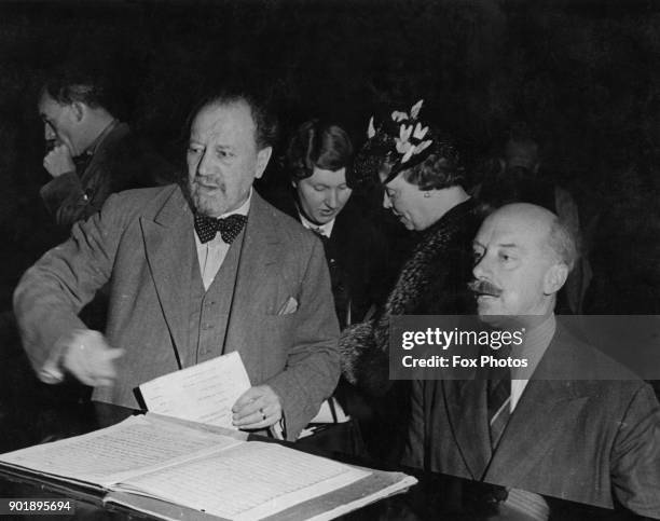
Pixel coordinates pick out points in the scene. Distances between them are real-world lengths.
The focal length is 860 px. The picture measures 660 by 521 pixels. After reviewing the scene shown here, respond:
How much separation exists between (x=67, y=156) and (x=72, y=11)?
1.42 feet

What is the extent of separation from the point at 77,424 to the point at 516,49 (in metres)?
1.39

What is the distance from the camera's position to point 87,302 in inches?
97.0

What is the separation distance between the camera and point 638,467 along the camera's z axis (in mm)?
1845

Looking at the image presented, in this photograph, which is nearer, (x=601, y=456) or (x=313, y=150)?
(x=601, y=456)

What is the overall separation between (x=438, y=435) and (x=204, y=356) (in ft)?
2.30

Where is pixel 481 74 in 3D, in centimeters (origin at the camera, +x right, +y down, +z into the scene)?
(36, -44, 203)

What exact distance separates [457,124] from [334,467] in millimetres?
874

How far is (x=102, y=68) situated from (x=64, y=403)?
0.99 metres

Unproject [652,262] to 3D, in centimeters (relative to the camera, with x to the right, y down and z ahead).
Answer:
(72, 0, 192)

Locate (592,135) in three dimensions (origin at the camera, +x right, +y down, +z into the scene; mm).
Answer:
(591, -282, 1929)

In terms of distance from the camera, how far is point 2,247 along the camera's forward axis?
2.65 meters

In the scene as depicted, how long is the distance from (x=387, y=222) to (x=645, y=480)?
2.77ft

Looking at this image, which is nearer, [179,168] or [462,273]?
[462,273]

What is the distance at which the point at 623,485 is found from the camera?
185 centimetres

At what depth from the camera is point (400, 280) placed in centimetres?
214

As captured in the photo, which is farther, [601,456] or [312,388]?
[312,388]

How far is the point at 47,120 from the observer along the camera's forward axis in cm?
262

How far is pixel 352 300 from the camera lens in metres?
2.23

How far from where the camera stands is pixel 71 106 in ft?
8.46

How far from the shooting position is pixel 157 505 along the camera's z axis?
5.05 feet
